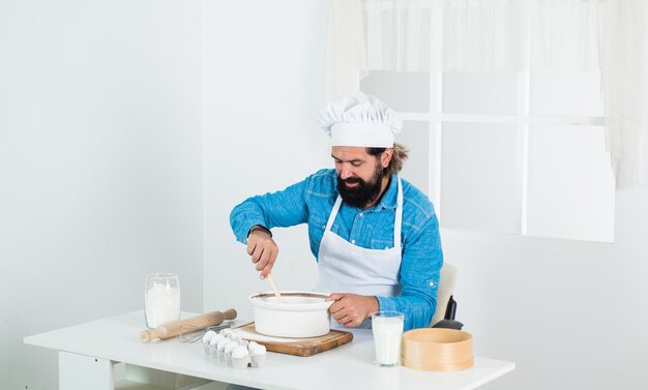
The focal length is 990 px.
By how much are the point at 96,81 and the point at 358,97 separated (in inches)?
56.9

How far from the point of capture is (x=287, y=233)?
4609mm

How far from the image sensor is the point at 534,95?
6.26 meters

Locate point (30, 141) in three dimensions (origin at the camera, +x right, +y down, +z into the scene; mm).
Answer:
(-1136, -208, 3818)

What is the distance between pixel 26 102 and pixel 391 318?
1974mm

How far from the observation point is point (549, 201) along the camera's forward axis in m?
6.06

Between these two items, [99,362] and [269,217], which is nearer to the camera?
[99,362]

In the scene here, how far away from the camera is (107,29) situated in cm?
417

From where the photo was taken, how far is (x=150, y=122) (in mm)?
4441

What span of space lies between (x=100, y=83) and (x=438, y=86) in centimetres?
142

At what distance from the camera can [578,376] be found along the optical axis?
390 cm

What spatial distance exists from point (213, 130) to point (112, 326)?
1992 mm

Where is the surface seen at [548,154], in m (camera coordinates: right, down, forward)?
(1.39, -0.25, 6.13)

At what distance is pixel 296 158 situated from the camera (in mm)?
4535

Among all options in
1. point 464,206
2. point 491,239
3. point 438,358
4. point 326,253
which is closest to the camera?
point 438,358

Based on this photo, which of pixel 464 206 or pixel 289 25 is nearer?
pixel 289 25

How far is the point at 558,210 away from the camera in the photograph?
239 inches

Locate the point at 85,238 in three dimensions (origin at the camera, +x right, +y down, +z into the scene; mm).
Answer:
(-996, 182, 4117)

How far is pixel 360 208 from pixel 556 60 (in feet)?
3.79

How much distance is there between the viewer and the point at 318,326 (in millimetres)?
2656

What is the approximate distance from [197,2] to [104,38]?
70 centimetres

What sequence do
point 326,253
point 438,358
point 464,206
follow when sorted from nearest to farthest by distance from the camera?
point 438,358
point 326,253
point 464,206

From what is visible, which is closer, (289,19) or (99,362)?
(99,362)
